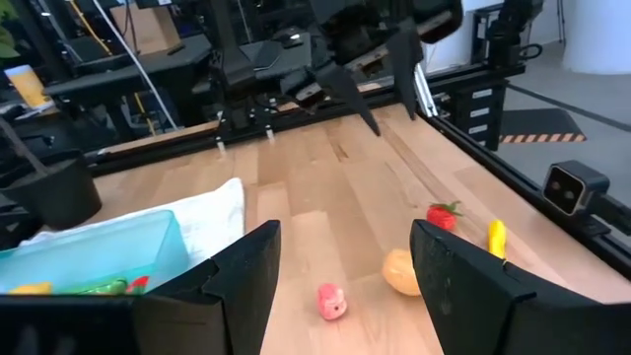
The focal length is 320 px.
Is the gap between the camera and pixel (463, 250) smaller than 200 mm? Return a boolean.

true

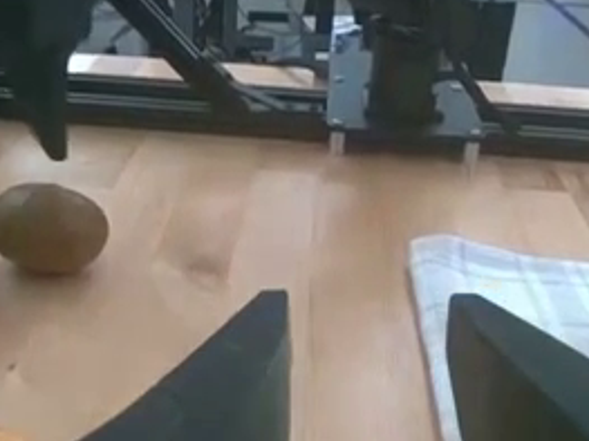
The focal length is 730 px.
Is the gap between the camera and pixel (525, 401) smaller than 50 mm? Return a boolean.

false

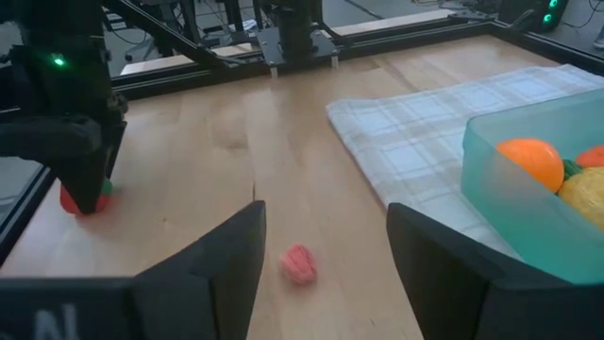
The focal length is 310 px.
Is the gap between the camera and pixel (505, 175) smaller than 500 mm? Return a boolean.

true

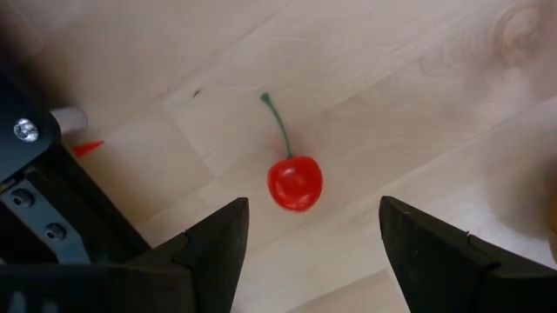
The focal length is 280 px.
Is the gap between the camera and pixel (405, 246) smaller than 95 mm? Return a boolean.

true

